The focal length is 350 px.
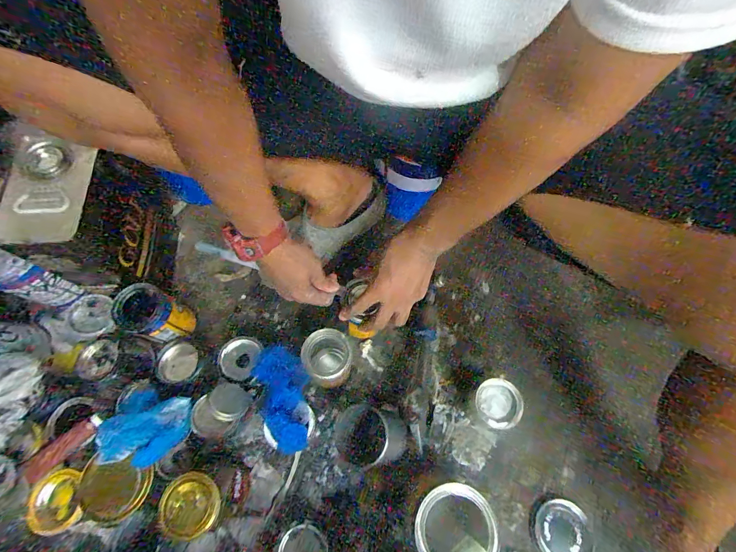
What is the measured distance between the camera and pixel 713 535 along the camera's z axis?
43.7 centimetres

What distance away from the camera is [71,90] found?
479 millimetres

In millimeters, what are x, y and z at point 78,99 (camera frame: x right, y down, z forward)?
(-398, -242, 485)

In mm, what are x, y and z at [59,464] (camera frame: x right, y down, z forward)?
(-424, 260, 483)

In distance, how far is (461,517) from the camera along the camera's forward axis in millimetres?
513

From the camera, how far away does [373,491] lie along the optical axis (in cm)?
55.7

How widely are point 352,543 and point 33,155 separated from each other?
27.65 inches

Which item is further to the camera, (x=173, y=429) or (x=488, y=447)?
(x=488, y=447)

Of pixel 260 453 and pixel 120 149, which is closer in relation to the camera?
pixel 120 149

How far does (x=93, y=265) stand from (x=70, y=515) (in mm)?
339

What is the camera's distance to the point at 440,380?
60.5 centimetres

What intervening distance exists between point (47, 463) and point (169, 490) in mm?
197

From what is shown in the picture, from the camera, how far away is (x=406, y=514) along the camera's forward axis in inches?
21.20

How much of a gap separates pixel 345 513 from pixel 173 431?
28.6cm

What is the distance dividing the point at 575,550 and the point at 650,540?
103mm

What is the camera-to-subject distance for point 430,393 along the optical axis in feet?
1.978

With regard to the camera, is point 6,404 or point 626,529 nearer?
point 6,404

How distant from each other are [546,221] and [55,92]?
0.681 m

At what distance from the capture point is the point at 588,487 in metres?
0.568

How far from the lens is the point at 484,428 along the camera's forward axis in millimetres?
592

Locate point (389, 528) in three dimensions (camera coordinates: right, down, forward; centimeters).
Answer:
(3.3, 38.4, 52.9)
